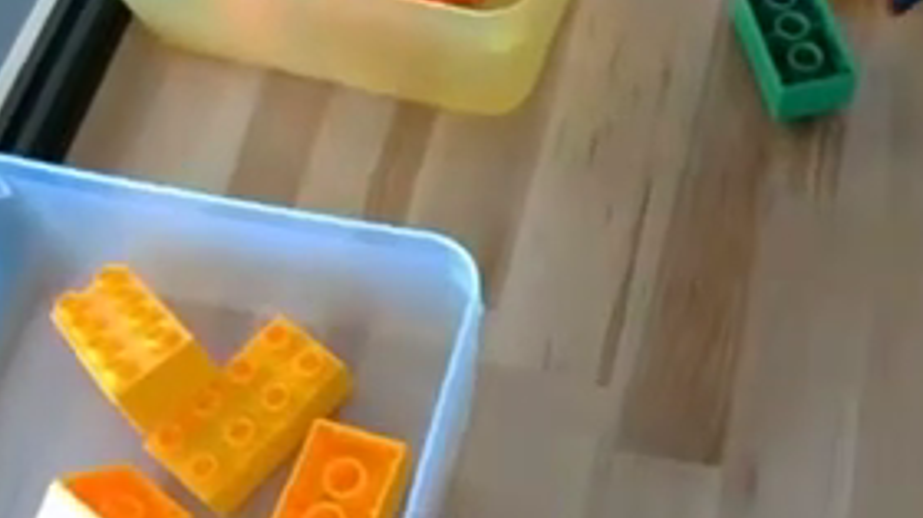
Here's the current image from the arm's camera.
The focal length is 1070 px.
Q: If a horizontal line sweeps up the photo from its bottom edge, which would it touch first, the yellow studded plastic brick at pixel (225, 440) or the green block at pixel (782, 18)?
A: the yellow studded plastic brick
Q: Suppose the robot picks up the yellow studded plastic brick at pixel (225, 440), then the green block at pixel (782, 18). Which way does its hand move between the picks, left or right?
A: right
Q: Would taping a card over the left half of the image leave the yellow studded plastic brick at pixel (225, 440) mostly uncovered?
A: no
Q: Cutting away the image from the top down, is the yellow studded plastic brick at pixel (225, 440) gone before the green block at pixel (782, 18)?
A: no
